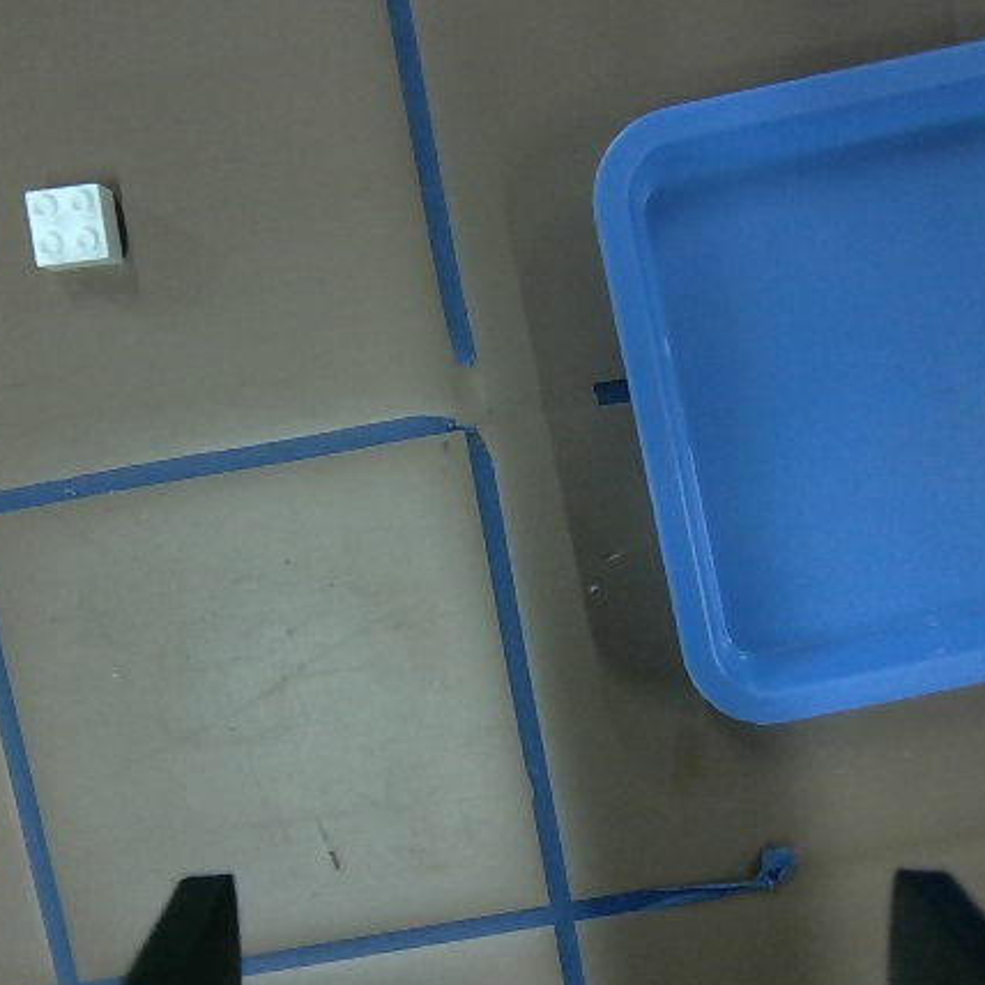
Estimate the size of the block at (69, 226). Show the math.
Physical size: about 3.5 cm
Opposite edges: (31, 231), (115, 222)
Size in the image = sqrt((115 - 31)^2 + (231 - 222)^2) = 84 px
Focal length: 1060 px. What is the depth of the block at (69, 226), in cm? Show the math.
Depth = focal length * physical size / size in the image = 1060 * 3.5 / 84 = 44.2 cm
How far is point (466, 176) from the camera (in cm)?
44.1
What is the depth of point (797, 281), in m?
0.445
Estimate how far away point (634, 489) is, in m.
0.460
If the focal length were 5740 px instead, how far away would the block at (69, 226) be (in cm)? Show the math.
Depth = focal length * physical size / size in the image = 5740 * 3.5 / 84 = 239.2 cm
